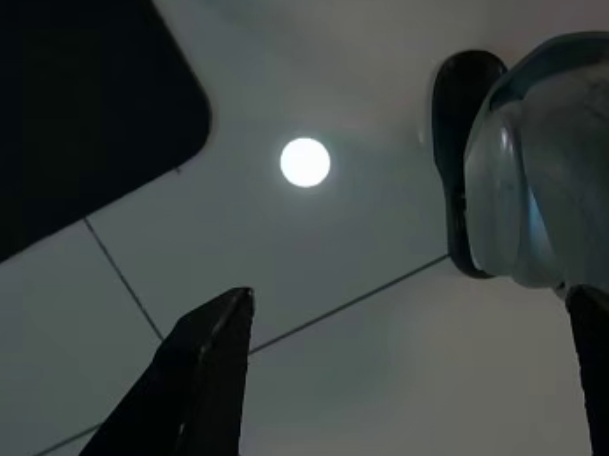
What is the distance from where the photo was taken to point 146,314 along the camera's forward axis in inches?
26.07

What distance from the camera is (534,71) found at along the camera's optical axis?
0.873 feet

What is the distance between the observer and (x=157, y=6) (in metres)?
0.590

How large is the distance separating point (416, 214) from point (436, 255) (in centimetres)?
4.1

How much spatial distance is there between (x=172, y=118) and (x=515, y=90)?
1.287 feet

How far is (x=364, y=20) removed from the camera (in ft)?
1.907

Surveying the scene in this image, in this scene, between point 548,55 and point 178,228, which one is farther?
point 178,228

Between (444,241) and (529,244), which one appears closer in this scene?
(529,244)

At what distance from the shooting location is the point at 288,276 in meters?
0.642

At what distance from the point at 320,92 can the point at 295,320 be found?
0.209 meters

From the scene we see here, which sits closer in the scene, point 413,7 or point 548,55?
point 548,55

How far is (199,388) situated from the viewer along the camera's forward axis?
0.083 meters

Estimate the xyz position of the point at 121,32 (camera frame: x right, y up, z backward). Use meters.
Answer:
(-0.151, 0.163, -0.595)

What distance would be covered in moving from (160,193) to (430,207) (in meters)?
0.239

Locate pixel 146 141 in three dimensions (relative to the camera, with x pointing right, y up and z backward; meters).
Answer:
(-0.136, 0.075, -0.620)

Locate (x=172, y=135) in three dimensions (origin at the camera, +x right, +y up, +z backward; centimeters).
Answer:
(-11.3, 8.0, -61.7)

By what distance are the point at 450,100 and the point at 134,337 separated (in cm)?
36.0

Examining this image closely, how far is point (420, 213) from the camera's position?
61.9cm

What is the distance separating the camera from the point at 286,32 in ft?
1.930

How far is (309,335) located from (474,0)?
1.084 feet

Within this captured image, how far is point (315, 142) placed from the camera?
2.004 feet
